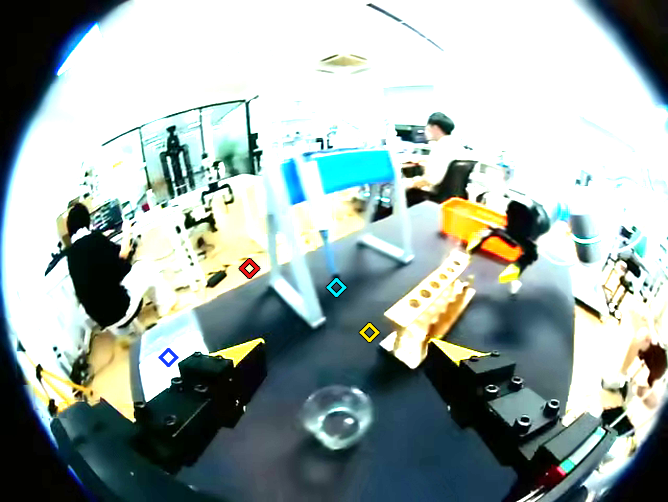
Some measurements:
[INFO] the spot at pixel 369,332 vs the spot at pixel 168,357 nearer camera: The spot at pixel 168,357
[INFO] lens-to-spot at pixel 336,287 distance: 19in
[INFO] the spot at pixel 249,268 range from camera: 73in
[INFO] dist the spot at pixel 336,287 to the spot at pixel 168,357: 14in
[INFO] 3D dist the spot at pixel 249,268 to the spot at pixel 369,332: 69in
